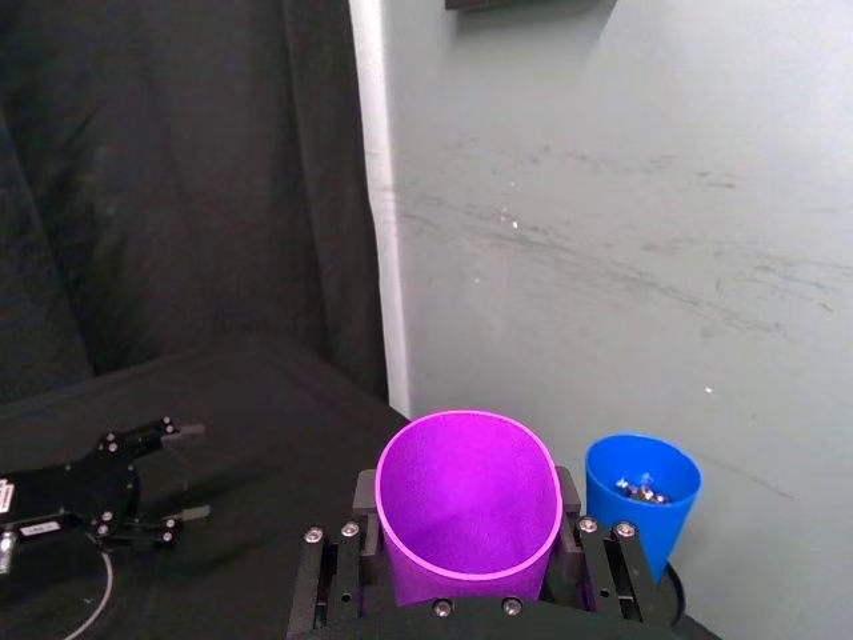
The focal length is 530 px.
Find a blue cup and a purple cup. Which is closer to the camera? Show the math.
Blue cup: at (637, 459), depth ≈ 33.4 cm
Purple cup: at (469, 506), depth ≈ 17.3 cm
Comparison: 17.3 < 33.4
Closer: purple cup
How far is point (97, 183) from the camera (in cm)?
72.8
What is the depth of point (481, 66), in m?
0.76
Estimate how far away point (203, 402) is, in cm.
70.7
